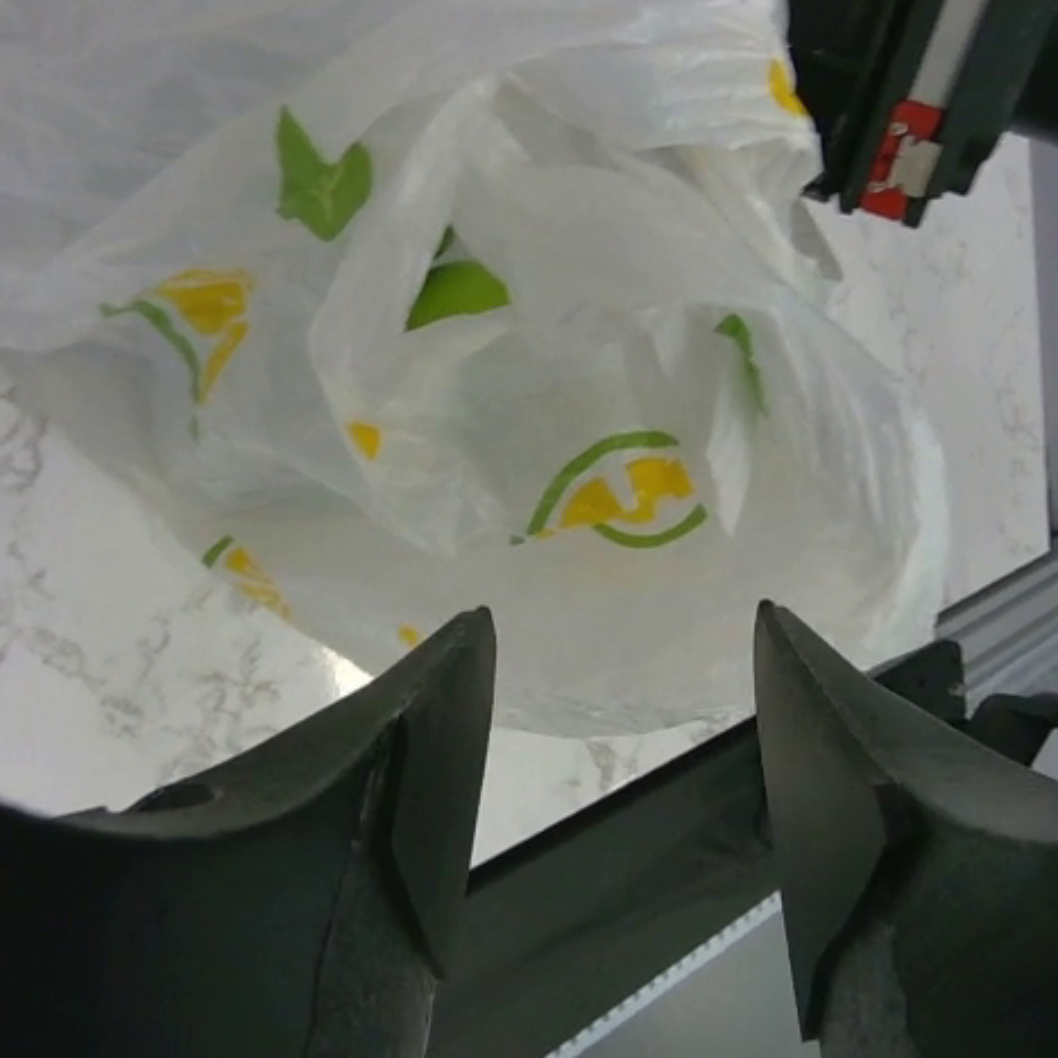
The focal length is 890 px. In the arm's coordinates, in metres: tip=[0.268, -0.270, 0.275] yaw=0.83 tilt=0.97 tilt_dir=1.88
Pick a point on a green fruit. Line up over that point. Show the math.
Green fruit: at (463, 286)
Spot straight below the gripper: (326, 547)
Gap right in the image: about -0.009 m (as if seen from straight overhead; perspective puts the point's pixel right of the landing spot)
Gap up in the image: about 0.061 m
Image right, in the arm's axes = (cos(yaw), sin(yaw)) = (cos(0.83), sin(0.83)) = (0.675, 0.738)
Image up, in the arm's axes = (-sin(yaw), cos(yaw)) = (-0.738, 0.675)
Move = gap right * image right + gap up * image up = -0.009 * (0.675, 0.738) + 0.061 * (-0.738, 0.675) = (-0.051, 0.035) m
New position = tip + move = (0.268, -0.270) + (-0.051, 0.035) = (0.217, -0.235) m
Length of the move = sqrt((-0.051)^2 + 0.035^2) = 0.062 m
Lined up to begin with (within 0.02 m)? 0.062 >= 0.02, so no
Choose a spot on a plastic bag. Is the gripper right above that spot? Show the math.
Plastic bag: at (417, 282)
Spot straight below the gripper: (326, 547)
Gap right in the image: about -0.020 m (as if seen from straight overhead; perspective puts the point's pixel right of the landing spot)
Gap up in the image: about 0.060 m
Image right, in the arm's axes = (cos(yaw), sin(yaw)) = (cos(0.83), sin(0.83)) = (0.675, 0.738)
Image up, in the arm's axes = (-sin(yaw), cos(yaw)) = (-0.738, 0.675)
Move = gap right * image right + gap up * image up = -0.020 * (0.675, 0.738) + 0.060 * (-0.738, 0.675) = (-0.058, 0.026) m
New position = tip + move = (0.268, -0.270) + (-0.058, 0.026) = (0.210, -0.244) m
Length of the move = sqrt((-0.058)^2 + 0.026^2) = 0.064 m
Lined up (within 0.02 m)? 0.064 >= 0.02, so no
